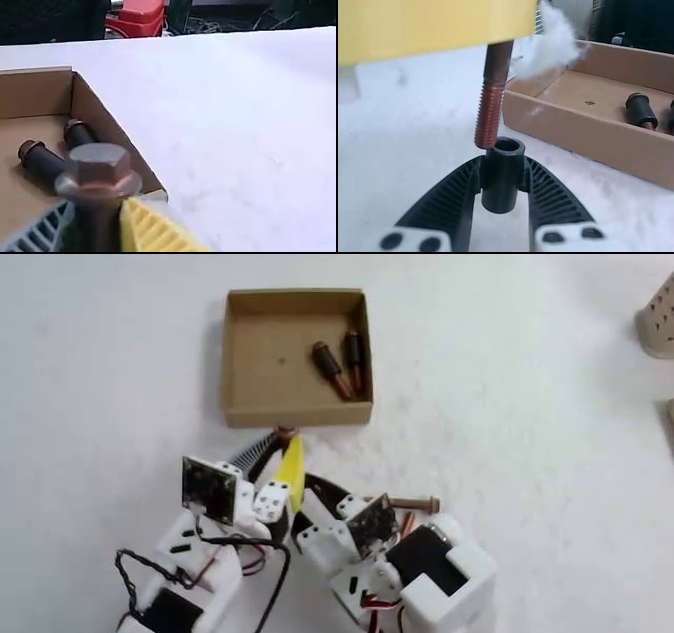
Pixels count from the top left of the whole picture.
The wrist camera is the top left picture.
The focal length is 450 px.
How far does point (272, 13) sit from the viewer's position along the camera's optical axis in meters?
2.069

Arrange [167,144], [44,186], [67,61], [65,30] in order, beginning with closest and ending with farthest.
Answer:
[44,186]
[167,144]
[67,61]
[65,30]

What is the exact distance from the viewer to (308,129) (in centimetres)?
40.6

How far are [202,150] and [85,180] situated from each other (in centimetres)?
24.8

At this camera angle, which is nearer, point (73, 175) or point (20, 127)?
point (73, 175)

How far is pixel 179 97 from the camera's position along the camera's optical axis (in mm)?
411

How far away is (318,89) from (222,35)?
0.431ft

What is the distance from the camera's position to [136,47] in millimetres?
480

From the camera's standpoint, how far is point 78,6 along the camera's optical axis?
2.574 feet

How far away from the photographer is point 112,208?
110 mm

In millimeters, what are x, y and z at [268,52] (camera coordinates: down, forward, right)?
(-83, 525, 112)

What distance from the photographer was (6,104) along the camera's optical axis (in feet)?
1.080

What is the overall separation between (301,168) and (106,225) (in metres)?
0.272

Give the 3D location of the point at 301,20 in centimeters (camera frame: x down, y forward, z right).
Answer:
(-43.4, 192.9, 54.3)

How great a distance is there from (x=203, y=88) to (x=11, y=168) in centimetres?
20.6

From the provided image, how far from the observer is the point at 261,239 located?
0.951 feet

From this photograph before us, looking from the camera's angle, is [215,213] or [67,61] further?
[67,61]
